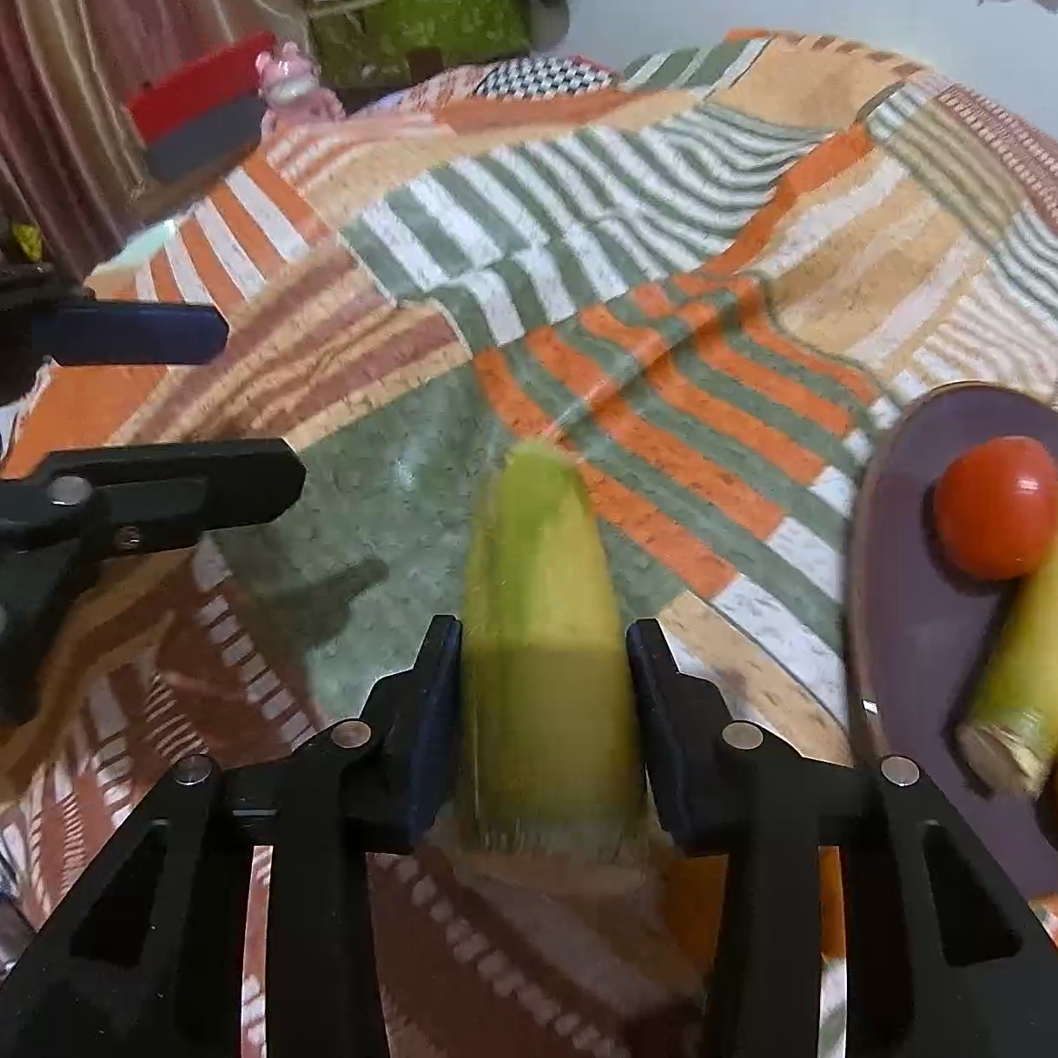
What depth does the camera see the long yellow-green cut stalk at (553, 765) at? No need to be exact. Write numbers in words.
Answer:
eight centimetres
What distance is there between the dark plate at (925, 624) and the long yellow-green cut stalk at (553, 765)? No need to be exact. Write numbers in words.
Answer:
eleven centimetres
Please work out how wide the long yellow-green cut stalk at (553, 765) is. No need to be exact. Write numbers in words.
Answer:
three centimetres
